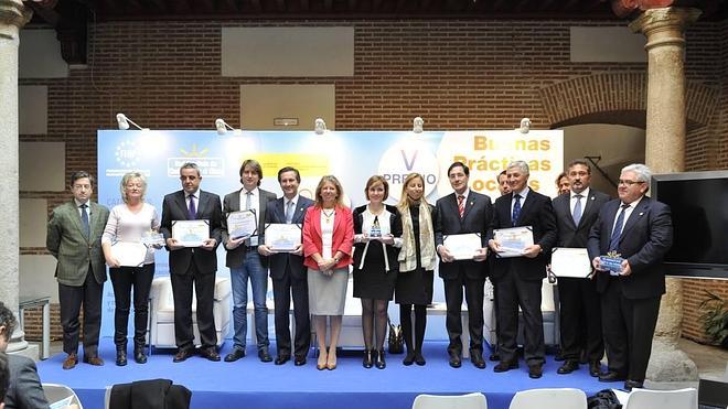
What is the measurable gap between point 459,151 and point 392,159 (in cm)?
77

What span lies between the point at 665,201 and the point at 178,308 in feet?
13.6

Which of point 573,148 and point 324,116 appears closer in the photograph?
point 324,116

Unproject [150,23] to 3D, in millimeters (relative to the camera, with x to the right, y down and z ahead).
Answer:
(-2906, -2463, 8250)

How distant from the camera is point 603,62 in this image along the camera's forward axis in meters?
8.20

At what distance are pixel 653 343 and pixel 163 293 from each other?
4.80 meters

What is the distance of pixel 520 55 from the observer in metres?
8.19

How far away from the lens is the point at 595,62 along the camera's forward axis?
8.20m

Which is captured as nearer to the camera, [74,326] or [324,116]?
[74,326]

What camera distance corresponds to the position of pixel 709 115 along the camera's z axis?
8.16 meters

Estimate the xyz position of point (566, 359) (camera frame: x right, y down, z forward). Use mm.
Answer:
(1673, 1285, 5008)

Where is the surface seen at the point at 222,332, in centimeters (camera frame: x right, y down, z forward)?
(-134, 121, 572)

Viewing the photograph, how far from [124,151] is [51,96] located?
7.60ft

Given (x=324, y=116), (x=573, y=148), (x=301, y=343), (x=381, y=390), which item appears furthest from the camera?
(x=573, y=148)

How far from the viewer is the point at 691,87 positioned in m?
8.16

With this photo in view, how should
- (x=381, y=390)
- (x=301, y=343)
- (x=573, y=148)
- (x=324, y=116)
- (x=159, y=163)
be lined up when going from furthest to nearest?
(x=573, y=148)
(x=324, y=116)
(x=159, y=163)
(x=301, y=343)
(x=381, y=390)

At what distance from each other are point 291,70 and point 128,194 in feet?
12.5

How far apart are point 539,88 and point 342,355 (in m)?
4.74

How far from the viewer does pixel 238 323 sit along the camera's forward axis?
17.4ft

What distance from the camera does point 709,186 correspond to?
15.5 feet

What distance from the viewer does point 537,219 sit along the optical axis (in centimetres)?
481

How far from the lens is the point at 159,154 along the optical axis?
6.89 meters

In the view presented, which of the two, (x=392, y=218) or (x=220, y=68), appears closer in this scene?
(x=392, y=218)
